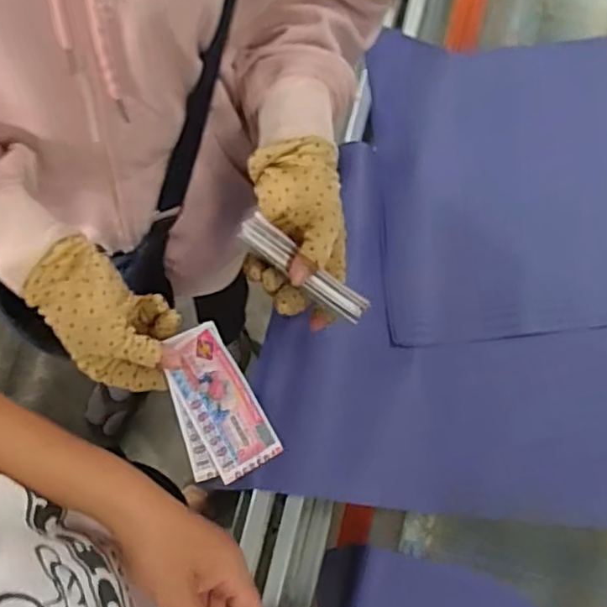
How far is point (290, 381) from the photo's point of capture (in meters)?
0.66

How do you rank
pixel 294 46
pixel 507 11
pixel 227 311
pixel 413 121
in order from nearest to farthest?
pixel 294 46, pixel 413 121, pixel 507 11, pixel 227 311

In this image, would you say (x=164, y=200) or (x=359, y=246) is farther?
(x=359, y=246)

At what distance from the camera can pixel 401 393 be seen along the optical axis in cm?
66.9

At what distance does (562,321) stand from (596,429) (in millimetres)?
130

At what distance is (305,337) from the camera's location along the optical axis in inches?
27.02

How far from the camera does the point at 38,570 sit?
1.072 ft

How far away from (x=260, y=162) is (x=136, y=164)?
0.12m

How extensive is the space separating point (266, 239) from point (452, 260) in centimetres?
28.9

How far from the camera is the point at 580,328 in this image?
709 mm

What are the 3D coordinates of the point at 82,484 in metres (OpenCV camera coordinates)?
(-0.150, 0.125, 0.403)

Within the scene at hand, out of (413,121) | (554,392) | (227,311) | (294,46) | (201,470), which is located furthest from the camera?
(227,311)

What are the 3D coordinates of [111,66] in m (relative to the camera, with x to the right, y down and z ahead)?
(-0.143, -0.168, 0.499)

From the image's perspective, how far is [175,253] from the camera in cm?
74.3

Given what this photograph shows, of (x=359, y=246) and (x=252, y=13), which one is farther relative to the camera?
(x=359, y=246)

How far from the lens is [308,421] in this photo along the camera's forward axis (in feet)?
2.12

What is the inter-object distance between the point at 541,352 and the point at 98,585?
0.53 m

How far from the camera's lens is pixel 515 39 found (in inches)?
35.50

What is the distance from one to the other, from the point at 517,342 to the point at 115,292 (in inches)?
17.36

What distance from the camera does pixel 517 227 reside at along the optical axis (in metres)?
0.77

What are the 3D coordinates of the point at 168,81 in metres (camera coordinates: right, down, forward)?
(-0.108, -0.169, 0.534)

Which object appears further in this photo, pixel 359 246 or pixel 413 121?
pixel 413 121

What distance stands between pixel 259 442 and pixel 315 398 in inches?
6.99
